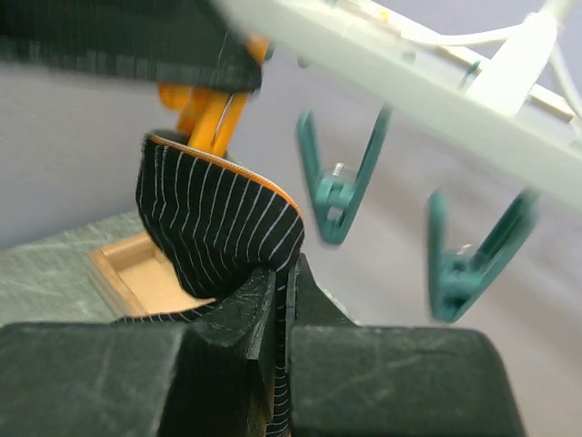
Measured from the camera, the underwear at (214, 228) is 5.1 inches away.
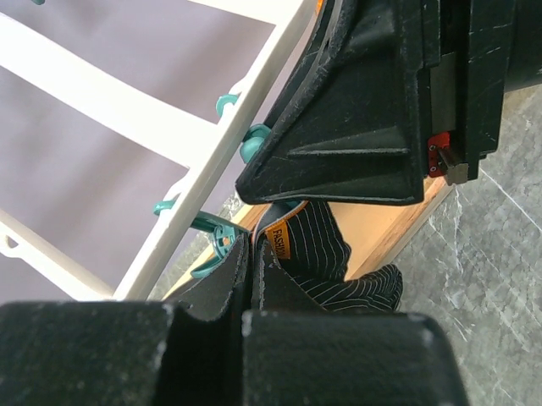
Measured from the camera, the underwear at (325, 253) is 6.5 inches away.
